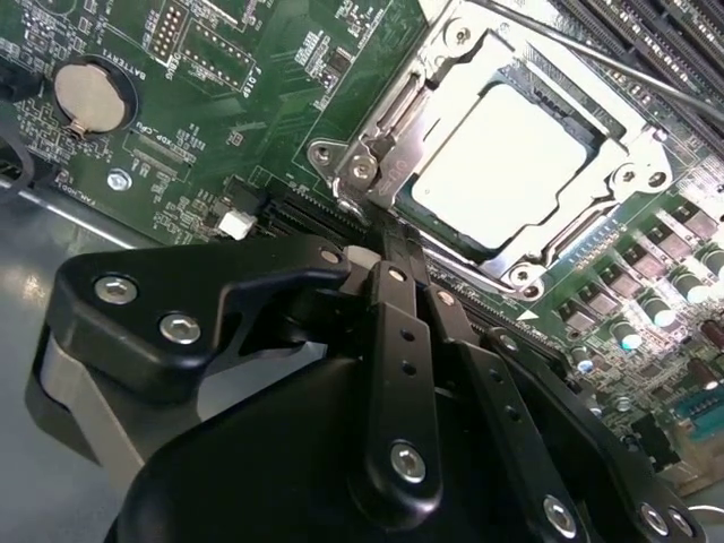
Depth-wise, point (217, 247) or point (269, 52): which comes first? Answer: Point (217, 247)
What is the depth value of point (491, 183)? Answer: 14 centimetres
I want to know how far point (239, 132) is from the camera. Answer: 14 centimetres
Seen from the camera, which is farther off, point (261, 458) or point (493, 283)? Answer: Point (493, 283)
